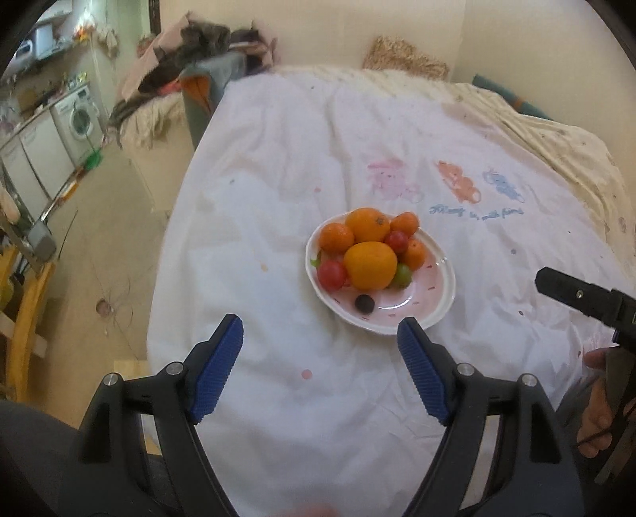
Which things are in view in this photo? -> A plate of colourful round produce, a white printed sheet, gripper jaws, a pile of clothes, a washing machine and part of a hand are in view.
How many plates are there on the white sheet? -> One plate.
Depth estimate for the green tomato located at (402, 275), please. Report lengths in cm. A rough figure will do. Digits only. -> 29
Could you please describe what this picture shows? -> The picture shows a gripper's two jaws extended towards a plate of orange, red, green and dark round produce on a white sheet, with a cluttered room in the background.
